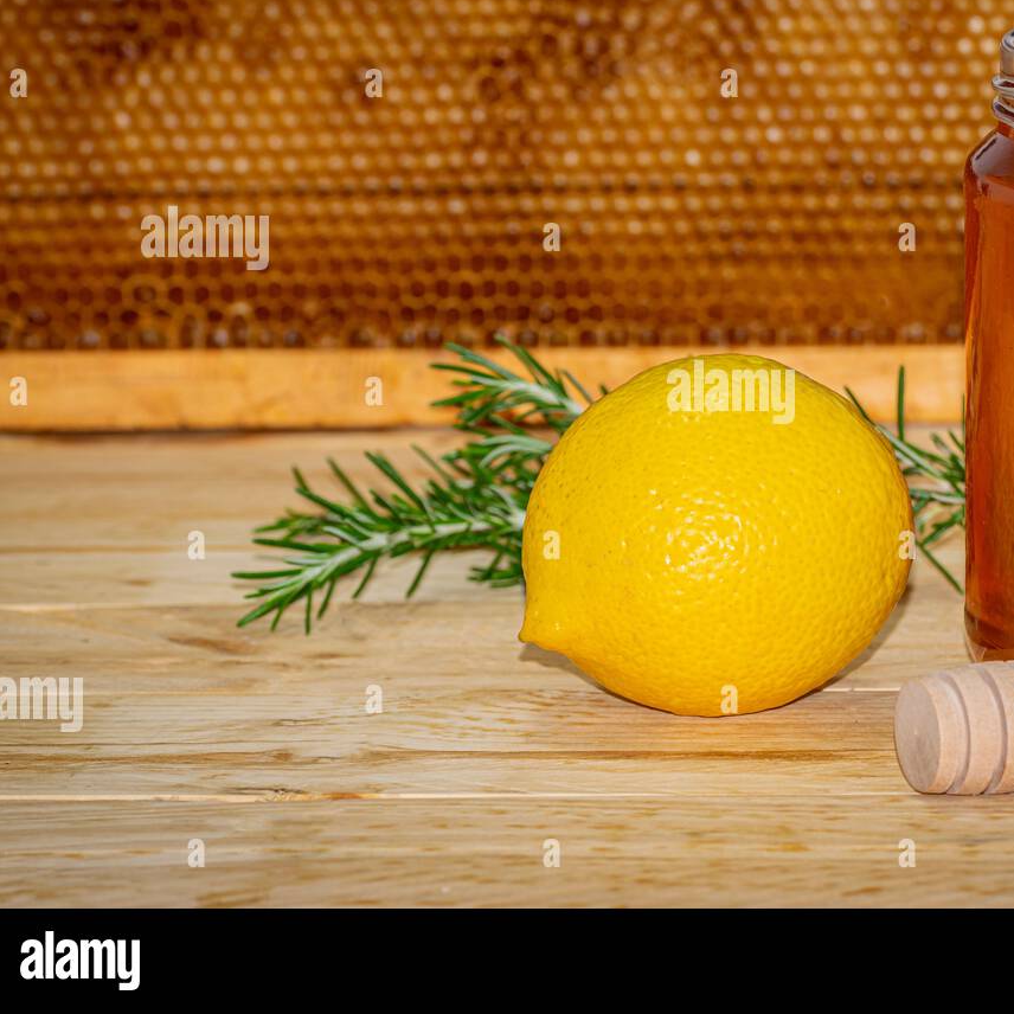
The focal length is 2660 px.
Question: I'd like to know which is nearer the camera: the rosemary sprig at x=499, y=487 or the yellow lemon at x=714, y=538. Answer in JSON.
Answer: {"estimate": "yellow lemon"}

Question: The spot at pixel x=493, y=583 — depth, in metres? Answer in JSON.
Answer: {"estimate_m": 0.57}

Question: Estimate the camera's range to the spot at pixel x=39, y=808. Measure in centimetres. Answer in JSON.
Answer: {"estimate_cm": 46}

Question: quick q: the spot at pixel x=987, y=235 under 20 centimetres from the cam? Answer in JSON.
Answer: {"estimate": false}

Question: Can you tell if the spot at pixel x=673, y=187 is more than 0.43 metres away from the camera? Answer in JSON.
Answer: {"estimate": true}

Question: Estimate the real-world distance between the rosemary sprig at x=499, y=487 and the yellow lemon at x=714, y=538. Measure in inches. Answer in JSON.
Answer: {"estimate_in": 5}

